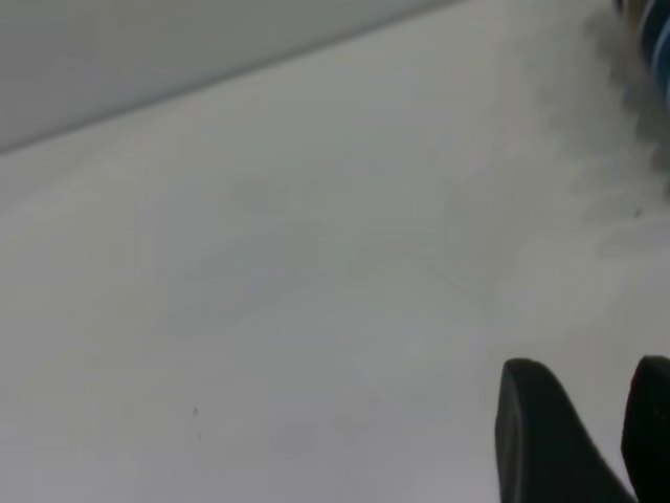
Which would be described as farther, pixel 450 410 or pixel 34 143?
pixel 34 143

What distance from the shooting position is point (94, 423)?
1.943 ft

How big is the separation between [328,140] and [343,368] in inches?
10.01

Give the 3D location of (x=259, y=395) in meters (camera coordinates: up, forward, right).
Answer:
(-0.126, 0.592, -0.076)

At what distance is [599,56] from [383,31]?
0.797ft

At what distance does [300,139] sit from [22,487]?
43.0cm

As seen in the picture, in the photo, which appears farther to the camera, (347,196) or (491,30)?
(491,30)

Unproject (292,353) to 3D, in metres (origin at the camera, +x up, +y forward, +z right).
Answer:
(-0.089, 0.606, -0.047)

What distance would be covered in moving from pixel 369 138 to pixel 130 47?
0.269m

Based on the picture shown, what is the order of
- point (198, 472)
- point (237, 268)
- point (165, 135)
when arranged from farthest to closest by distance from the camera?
point (165, 135) → point (237, 268) → point (198, 472)

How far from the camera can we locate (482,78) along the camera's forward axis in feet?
2.357

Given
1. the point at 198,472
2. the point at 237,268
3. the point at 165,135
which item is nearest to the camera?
the point at 198,472

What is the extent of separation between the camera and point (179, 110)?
73.1 centimetres

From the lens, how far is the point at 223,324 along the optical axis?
0.623 m

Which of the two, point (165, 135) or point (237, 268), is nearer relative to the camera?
point (237, 268)

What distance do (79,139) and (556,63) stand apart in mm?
539

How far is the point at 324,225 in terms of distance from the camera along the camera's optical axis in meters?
0.659

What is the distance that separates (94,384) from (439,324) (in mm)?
329

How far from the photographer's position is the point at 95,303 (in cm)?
64.2

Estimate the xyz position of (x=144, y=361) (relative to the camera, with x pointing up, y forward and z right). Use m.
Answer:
(-0.097, 0.614, -0.188)

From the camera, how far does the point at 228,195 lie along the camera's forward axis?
0.682m

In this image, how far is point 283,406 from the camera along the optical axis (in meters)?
0.586

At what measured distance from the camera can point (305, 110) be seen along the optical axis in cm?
71.9
